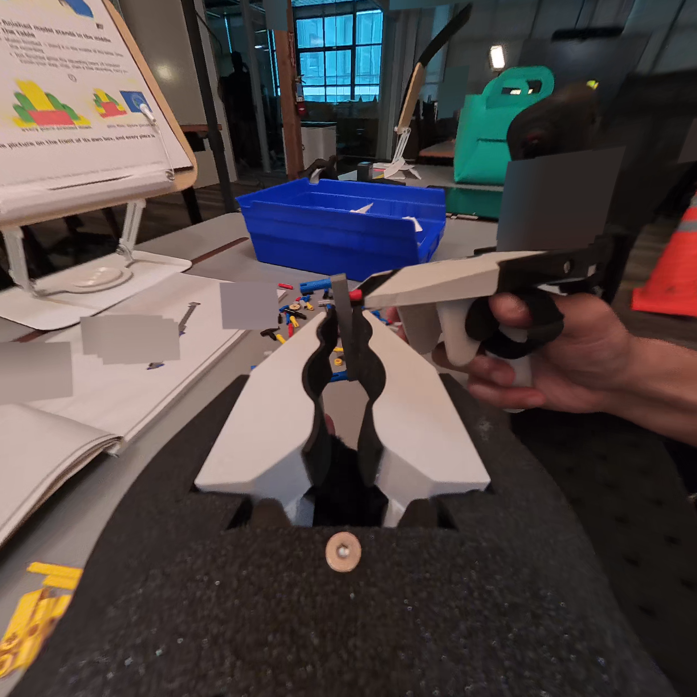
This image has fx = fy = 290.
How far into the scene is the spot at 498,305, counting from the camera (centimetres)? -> 14.8 centimetres.
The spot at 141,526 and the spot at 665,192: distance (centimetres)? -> 119.1 centimetres.
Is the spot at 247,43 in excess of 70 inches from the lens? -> Yes.
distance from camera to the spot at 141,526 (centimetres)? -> 5.6 centimetres.
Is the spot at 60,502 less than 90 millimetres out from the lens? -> No.
